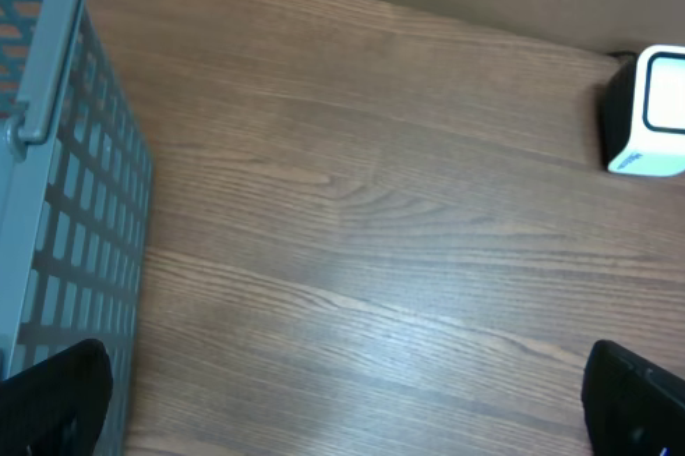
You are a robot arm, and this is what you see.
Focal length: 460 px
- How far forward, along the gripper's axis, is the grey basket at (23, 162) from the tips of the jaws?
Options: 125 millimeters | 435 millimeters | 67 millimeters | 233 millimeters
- 125 millimeters
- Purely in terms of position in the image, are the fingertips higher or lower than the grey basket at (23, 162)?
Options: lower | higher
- lower
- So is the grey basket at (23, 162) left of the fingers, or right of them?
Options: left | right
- left
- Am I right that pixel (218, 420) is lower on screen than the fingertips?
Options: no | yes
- yes
